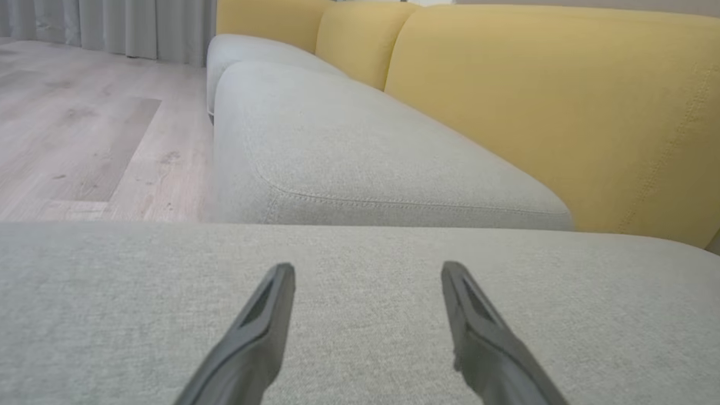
1. Camera-to-spot at <53, 77> range?
a) 6.4 ft
b) 10.8 ft
a) 6.4 ft
2. The spot at <71, 35> is how far from the camera?
a) 3.0 ft
b) 9.3 ft
c) 5.3 ft
b) 9.3 ft
3. Depth estimate for the spot at <229, 306>, please.
a) 0.2 ft
b) 0.6 ft
c) 0.9 ft
d) 0.4 ft
b) 0.6 ft
4. Estimate the distance from the camera to the spot at <647, 324>.
a) 0.8 ft
b) 1.3 ft
c) 2.2 ft
a) 0.8 ft
